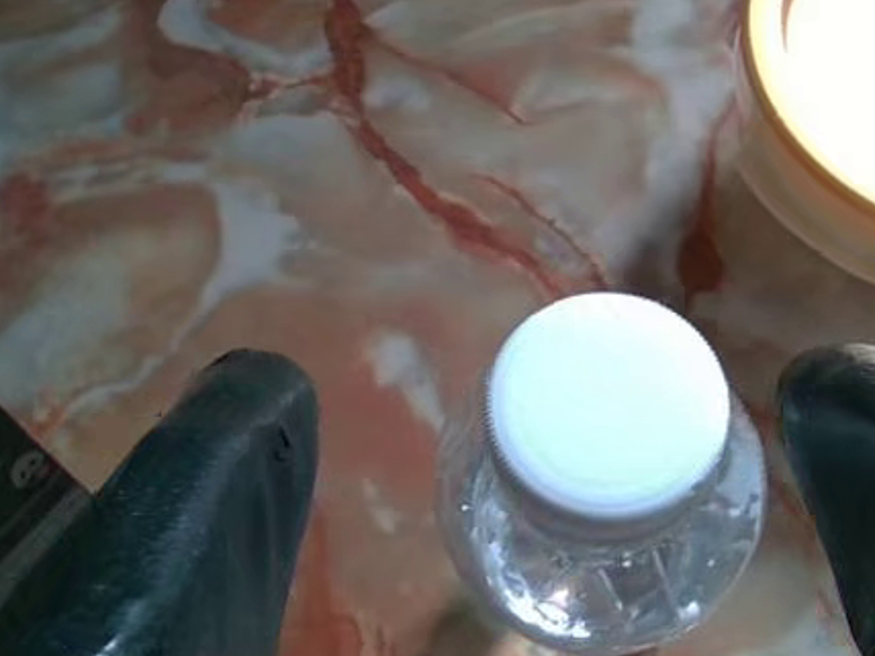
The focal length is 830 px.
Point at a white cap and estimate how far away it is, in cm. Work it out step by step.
Pixel: (608, 393)
Edges: (501, 348), (715, 464)
Size in the image = √((715 - 501)² + (464 - 348)²) = 243 px
Actual size ≈ 2.9 cm
Depth = focal length · actual size / size in the image = 830 · 2.9 / 243 = 9.9 cm
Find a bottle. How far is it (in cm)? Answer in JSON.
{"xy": [600, 503], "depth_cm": 9.1}
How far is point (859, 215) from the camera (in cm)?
19.1
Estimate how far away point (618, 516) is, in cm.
9.1
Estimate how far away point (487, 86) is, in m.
0.281
